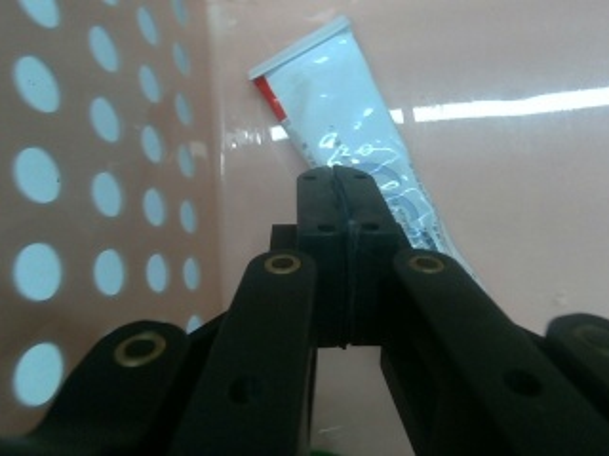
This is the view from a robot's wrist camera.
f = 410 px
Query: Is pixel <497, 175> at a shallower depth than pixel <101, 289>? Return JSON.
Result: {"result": false}
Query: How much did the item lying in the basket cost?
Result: The photo doesn't show what it cost, so I can't tell.
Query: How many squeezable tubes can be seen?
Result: Just one
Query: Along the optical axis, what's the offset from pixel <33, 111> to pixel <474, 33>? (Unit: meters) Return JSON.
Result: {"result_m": 0.057}
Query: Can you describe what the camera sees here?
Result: A black gripper with its jaws closed reaches into a pinkish plastic basket. A mostly white squeezable tube with a bit of red near its flat end lies on the glossy floor beneath it. The basket wall on the left is perforated with rows of round holes.
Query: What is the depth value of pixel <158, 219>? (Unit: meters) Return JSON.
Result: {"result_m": 0.099}
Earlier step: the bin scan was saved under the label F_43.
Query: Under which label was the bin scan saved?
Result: F_43
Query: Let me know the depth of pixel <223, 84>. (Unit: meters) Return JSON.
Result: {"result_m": 0.136}
